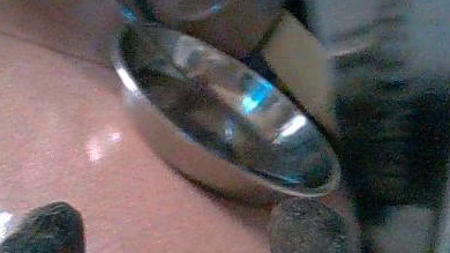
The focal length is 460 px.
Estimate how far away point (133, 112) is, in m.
0.261
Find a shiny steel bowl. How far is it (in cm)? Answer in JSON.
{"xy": [223, 127], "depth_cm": 32.7}
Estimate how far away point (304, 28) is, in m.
0.398
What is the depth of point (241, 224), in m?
0.256
